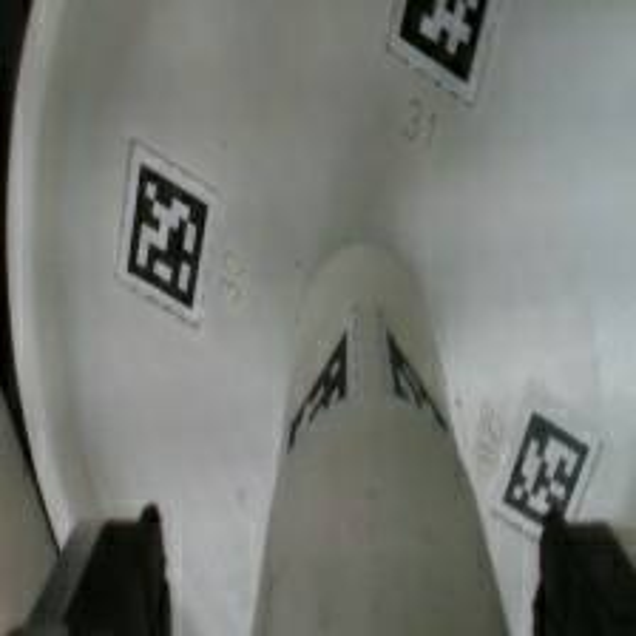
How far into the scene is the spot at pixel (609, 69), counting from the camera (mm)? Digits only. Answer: 120
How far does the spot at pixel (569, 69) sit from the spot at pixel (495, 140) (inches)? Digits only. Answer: 0.8
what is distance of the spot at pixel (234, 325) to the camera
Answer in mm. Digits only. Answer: 141
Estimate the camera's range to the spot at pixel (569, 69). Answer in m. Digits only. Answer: 0.120
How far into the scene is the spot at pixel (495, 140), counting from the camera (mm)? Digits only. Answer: 125
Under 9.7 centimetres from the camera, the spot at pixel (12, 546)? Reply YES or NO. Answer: NO
